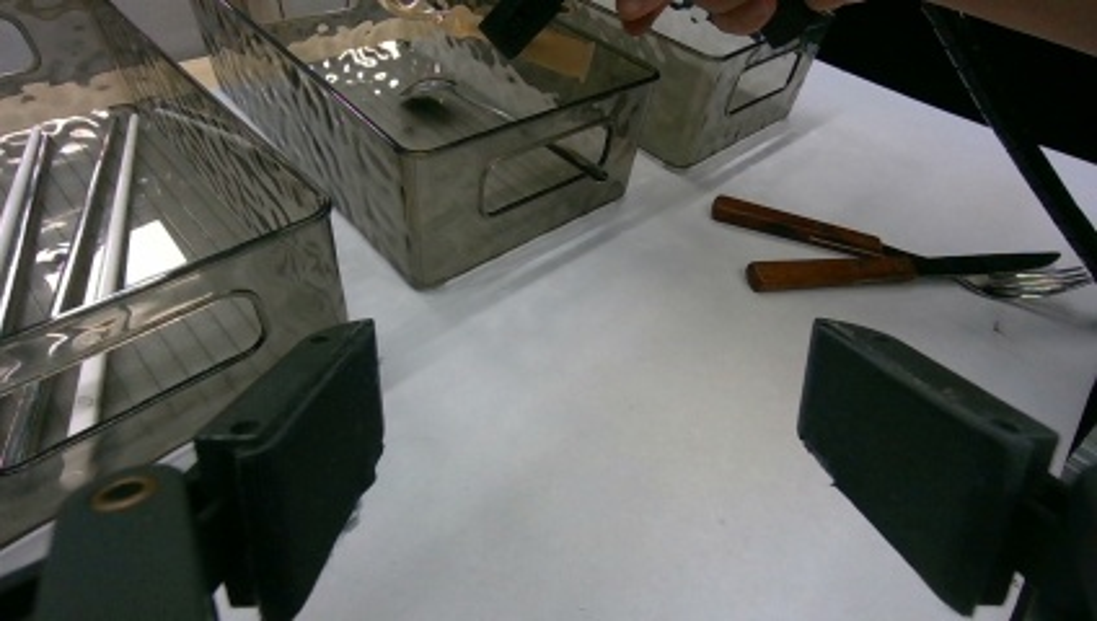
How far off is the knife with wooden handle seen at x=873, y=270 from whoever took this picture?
Depth: 30.3 cm.
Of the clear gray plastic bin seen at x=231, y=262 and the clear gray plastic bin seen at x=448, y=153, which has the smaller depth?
the clear gray plastic bin seen at x=231, y=262
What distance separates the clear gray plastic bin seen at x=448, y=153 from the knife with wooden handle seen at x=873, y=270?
Just about 23.5 cm.
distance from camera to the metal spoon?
The camera is 40.8 cm from the metal spoon.
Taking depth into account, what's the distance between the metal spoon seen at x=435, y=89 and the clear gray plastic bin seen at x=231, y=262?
28.0 cm or so.
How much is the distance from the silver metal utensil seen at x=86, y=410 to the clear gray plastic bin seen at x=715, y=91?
Roughly 34.0 cm.
